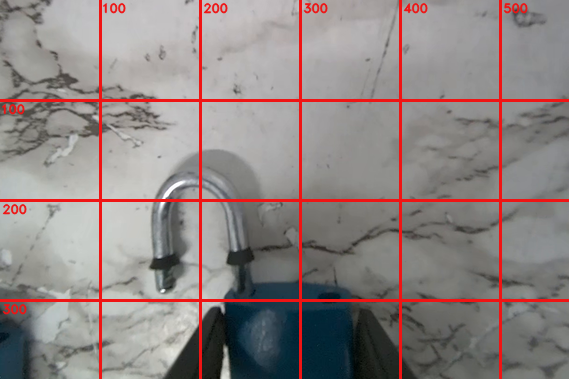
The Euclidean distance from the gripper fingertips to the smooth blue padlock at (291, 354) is 0.010 m.
